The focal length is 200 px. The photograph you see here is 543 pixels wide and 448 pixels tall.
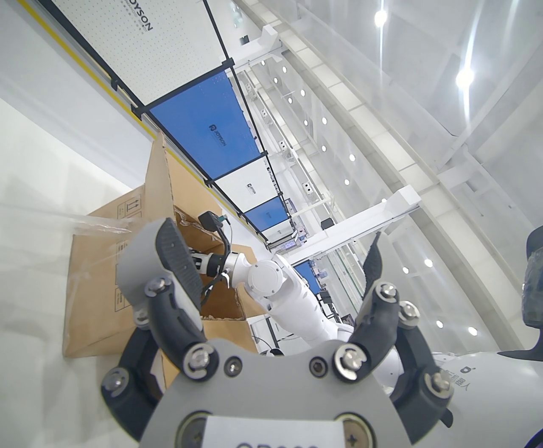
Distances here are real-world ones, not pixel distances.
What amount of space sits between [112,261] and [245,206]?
4.177 m

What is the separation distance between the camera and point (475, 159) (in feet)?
11.786

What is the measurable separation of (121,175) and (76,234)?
57.51 inches

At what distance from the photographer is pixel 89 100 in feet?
4.800

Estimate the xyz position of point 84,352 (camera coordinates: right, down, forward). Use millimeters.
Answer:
(-275, 183, 268)

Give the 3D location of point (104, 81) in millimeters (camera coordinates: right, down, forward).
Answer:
(-1583, -1311, 1734)

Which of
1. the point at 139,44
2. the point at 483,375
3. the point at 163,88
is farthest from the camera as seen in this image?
the point at 163,88

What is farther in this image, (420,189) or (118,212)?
(420,189)

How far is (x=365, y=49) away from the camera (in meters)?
4.579

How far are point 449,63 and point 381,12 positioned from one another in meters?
1.819

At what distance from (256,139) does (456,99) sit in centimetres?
379.7

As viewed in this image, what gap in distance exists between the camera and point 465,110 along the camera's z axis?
11.204 ft

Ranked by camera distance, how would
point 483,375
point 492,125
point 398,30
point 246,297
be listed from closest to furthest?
1. point 483,375
2. point 246,297
3. point 492,125
4. point 398,30

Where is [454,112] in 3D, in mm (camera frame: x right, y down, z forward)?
(3399, -2128, 3606)

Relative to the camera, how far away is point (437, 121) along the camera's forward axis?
3.989m

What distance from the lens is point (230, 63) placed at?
2.048 metres

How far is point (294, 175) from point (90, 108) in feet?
20.109

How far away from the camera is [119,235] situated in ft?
1.034

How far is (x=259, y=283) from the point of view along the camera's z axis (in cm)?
40.6

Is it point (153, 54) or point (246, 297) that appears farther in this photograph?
point (153, 54)

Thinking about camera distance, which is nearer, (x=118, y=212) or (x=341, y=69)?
(x=118, y=212)

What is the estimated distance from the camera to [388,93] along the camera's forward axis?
15.310 ft

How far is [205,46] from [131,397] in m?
2.587
